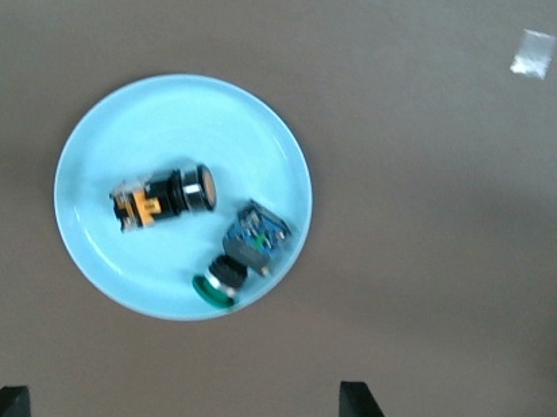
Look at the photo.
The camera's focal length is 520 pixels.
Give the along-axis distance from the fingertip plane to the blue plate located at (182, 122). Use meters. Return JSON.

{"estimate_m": 0.221}

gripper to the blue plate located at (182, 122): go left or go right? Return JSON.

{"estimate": "left"}

